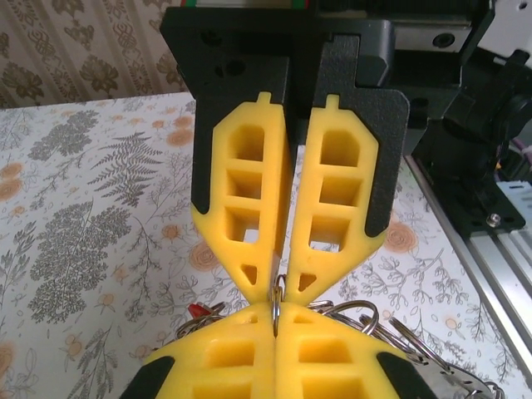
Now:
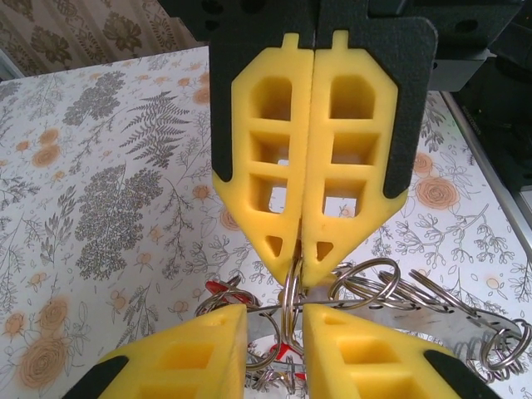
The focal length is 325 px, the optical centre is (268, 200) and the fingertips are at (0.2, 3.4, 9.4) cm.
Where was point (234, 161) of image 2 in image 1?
[212, 195]
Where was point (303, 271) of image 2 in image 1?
[285, 299]
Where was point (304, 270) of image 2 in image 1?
[285, 298]
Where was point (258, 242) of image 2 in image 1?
[234, 270]
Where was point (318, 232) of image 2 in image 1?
[304, 263]
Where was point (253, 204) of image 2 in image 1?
[228, 235]
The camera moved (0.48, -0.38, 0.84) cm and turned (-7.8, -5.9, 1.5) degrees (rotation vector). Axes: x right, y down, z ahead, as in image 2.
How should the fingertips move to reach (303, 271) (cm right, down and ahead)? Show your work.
In image 1: (285, 299)
Lens distortion: small
Corrected for the turn = (285, 299) rotated by (7.8, 5.9, -1.5) degrees = (320, 252)
Shift in y = 252 - 271 = -19 px
Pixels from centre = 252 - 200 = 52 px
Depth = (focal length * move down - pixels from centre * move ahead) / shift = (325 * (-0.38) - 52 * 0.84) / (-19) = (-123.5 - 43.68) / (-19) = -167.18 / (-19) = 8.8 cm
Right of the camera = (x - centre x) * depth / focal length = (303 - 268) * 8.8 / 325 = 0.9 cm
Down from the camera = (y - centre y) * depth / focal length = (271 - 200) * 8.8 / 325 = 1.9 cm
Offset = (right, down, depth) - fingertips = (0.9, 1.9, 8.8) - (0.2, 3.4, 9.4) = (0.7, -1.5, -0.6) cm
Between the fingers? maybe
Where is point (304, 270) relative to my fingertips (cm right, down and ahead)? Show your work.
In image 1: (285, 298)
Lens distortion: small
Corrected for the turn = (285, 298) rotated by (7.8, 5.9, -1.5) degrees = (320, 251)
Shift in y = 251 - 270 = -19 px
Pixels from centre = 251 - 200 = 51 px
Depth = (focal length * move down - pixels from centre * move ahead) / shift = (325 * (-0.38) - 51 * 0.84) / (-19) = (-123.5 - 42.84) / (-19) = -166.34 / (-19) = 8.8 cm
Right of the camera = (x - centre x) * depth / focal length = (304 - 268) * 8.8 / 325 = 1.0 cm
Down from the camera = (y - centre y) * depth / focal length = (270 - 200) * 8.8 / 325 = 1.9 cm
Offset = (right, down, depth) - fingertips = (1.0, 1.9, 8.8) - (0.2, 3.4, 9.4) = (0.8, -1.5, -0.6) cm
Between the fingers? maybe
